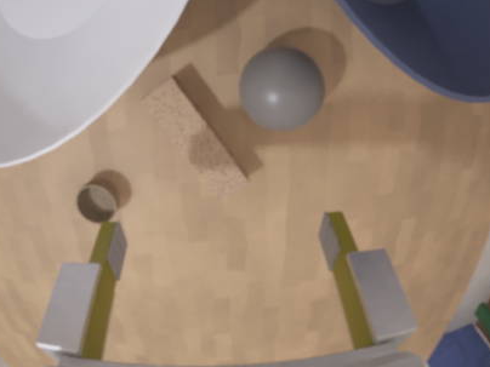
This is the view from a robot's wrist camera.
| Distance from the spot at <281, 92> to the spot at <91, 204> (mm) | 180 |
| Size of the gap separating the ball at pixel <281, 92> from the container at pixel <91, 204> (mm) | 119 |
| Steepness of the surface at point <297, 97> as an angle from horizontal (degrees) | 8 |
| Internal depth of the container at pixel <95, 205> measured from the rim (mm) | 16 |
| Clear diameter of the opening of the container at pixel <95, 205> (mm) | 33 |
